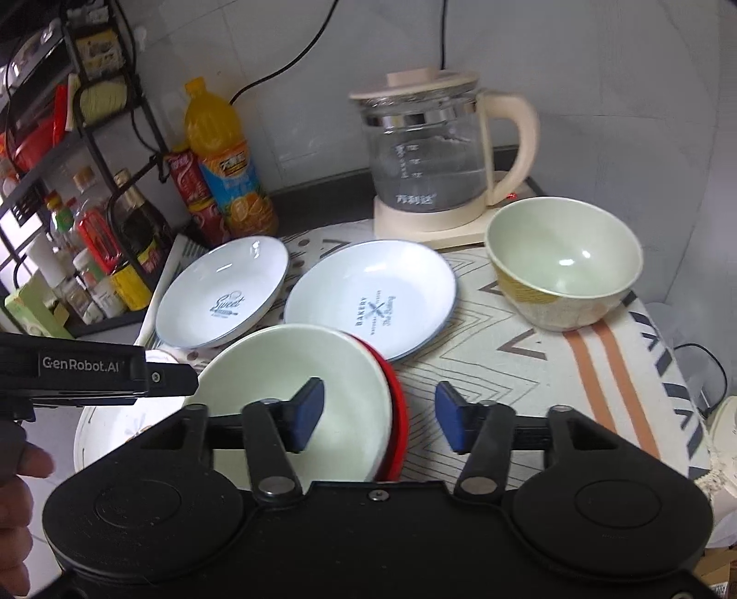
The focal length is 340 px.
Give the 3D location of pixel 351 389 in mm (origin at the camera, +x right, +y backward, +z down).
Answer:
(-19, -231, 58)

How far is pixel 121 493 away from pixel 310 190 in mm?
532

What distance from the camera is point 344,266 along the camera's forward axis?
15.18 inches

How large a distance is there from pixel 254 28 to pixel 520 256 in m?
0.469

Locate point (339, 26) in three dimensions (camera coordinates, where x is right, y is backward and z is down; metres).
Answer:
(-0.054, -0.358, -0.385)

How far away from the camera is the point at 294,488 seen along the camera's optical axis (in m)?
0.055

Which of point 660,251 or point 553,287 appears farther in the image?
point 660,251

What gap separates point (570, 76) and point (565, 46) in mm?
52

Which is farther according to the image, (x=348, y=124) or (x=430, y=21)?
(x=348, y=124)

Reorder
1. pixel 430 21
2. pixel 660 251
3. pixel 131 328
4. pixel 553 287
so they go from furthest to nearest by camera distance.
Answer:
pixel 660 251 → pixel 131 328 → pixel 430 21 → pixel 553 287

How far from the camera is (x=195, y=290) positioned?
0.433 metres

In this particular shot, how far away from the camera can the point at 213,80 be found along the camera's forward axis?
1.288ft

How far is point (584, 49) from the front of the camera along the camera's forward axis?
0.355m

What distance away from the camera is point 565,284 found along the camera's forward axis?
0.321m

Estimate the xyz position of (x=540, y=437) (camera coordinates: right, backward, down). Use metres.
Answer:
(0.043, -0.079, 0.035)

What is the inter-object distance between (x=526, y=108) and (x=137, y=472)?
392 millimetres

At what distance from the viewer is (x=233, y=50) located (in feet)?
1.195

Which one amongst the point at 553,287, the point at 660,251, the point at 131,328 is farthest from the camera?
the point at 660,251

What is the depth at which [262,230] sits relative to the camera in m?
0.498

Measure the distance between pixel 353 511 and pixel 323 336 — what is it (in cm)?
17.9

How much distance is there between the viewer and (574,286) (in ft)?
1.035

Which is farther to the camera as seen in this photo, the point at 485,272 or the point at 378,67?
the point at 378,67

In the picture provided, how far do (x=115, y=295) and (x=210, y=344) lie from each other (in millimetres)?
295
